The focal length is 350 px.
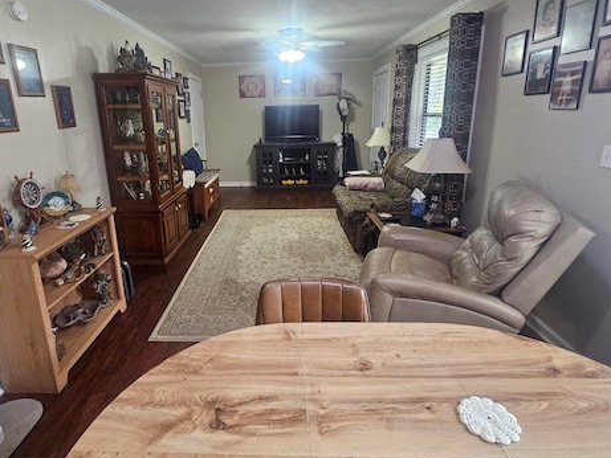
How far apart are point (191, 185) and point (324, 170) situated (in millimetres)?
2939

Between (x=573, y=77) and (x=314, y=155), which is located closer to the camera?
(x=573, y=77)

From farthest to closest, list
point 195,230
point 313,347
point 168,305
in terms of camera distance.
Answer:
point 195,230 → point 168,305 → point 313,347

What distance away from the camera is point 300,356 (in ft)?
3.45

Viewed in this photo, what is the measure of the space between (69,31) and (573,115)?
11.2ft

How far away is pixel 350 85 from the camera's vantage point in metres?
6.33

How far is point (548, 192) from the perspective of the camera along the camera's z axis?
2.35 meters

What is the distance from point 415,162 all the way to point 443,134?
639 mm

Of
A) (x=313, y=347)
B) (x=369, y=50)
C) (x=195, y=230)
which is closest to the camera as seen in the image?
(x=313, y=347)

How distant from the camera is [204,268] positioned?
3.30 metres

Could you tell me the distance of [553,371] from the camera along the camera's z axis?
41.6 inches

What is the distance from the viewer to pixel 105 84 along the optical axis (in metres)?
2.69

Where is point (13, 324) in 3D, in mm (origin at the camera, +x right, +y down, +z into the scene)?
(-1519, 494, 1718)

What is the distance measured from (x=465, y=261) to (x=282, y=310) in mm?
1461

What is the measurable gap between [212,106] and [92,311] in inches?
198

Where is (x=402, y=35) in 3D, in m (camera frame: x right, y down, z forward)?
(1.25, -2.56, 4.47)

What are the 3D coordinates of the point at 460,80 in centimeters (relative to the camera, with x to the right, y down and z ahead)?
(128, -126, 293)

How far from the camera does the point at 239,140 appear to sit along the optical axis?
6552mm

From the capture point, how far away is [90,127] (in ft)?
8.78

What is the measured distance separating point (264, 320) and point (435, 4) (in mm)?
3344

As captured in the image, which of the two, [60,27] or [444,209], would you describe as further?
[444,209]

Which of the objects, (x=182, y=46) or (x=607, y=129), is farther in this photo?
(x=182, y=46)

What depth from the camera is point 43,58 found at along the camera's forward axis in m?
2.07
